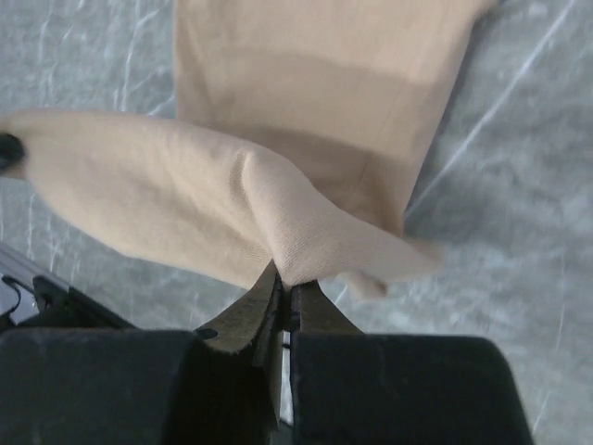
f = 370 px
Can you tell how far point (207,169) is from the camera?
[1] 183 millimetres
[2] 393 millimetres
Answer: 1
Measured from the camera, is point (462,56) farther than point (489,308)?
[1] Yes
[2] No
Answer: 2
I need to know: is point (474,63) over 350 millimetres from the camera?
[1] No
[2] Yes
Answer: 1
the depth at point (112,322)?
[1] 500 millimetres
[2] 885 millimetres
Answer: 1
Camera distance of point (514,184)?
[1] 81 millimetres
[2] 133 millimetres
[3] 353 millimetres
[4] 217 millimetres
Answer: 4
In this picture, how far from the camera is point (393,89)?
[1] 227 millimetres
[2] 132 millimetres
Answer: 1
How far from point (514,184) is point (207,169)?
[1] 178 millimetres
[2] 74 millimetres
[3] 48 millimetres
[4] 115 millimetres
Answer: 1
